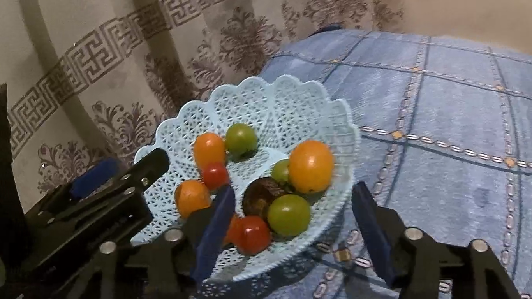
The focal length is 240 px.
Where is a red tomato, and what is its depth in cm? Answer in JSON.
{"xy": [214, 175], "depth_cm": 21.3}
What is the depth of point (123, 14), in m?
0.24
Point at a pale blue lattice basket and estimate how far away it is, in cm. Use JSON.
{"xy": [288, 112], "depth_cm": 25.6}
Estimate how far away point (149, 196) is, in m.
0.20
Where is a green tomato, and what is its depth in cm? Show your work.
Position in the image: (290, 212)
Edges: (267, 215), (310, 215)
Size in the image = 310 - 267 = 43 px
Actual size ≈ 2.9 cm
Depth = focal length × actual size / size in the image = 240 × 2.9 / 43 = 16.2 cm
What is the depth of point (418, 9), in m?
0.86
